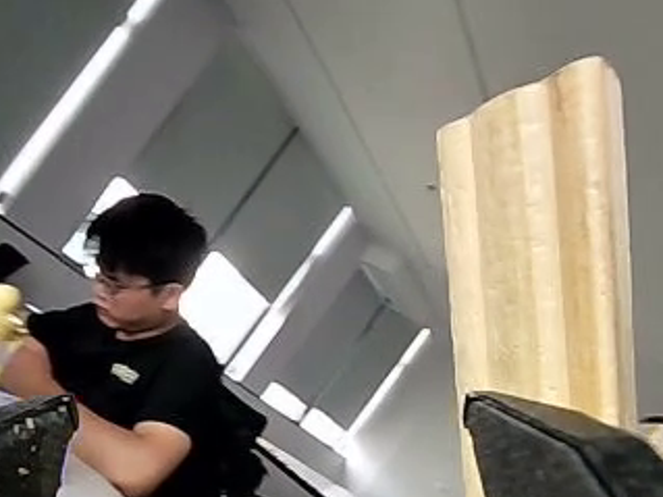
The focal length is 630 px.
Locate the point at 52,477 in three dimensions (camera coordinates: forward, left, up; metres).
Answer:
(0.088, 0.043, -0.035)

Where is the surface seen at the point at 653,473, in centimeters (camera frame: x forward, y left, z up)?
(6.6, -3.3, -2.3)

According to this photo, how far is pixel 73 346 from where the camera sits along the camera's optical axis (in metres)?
1.169

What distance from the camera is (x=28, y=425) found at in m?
0.079

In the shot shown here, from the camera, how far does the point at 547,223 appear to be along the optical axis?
15.5cm

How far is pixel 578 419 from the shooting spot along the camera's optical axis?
3.13 inches

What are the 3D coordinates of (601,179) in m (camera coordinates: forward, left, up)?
(0.153, -0.058, 0.014)

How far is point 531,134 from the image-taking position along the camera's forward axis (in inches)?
6.34

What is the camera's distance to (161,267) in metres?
1.099

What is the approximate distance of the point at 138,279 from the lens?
109.0cm

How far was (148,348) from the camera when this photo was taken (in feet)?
3.785

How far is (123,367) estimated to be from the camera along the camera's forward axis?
112.9cm
